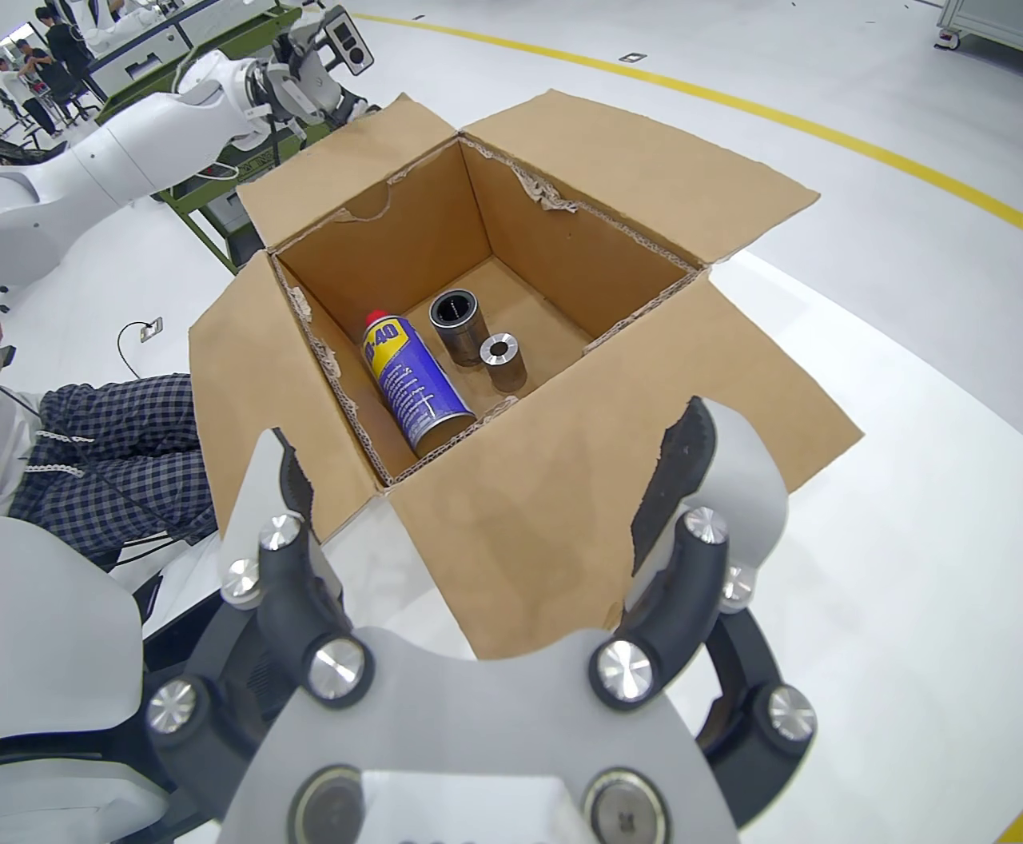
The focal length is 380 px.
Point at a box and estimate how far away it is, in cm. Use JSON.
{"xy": [584, 220], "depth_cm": 29.4}
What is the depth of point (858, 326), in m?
0.34
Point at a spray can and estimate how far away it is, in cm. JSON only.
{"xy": [427, 405], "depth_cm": 34.0}
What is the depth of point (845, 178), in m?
1.26
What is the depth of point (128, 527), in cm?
66.0
